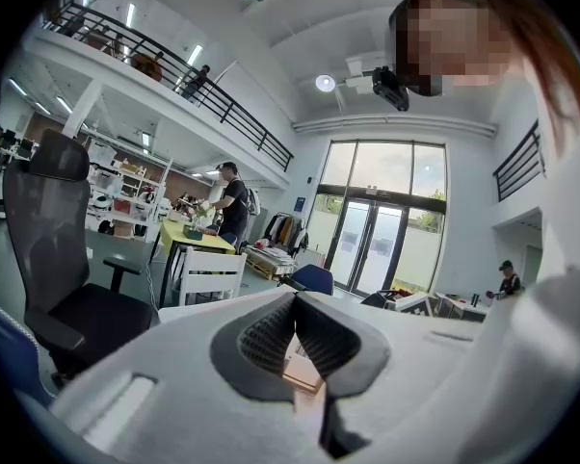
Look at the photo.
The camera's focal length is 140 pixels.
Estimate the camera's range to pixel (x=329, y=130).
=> 409 cm from the camera.
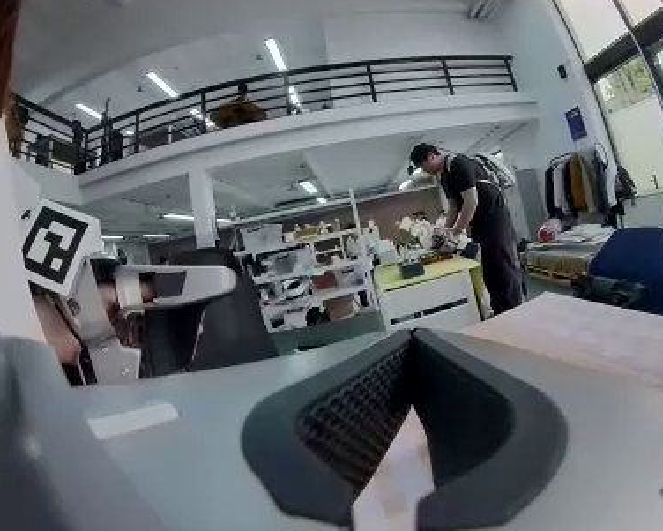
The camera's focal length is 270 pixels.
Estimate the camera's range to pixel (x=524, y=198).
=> 354 cm from the camera.
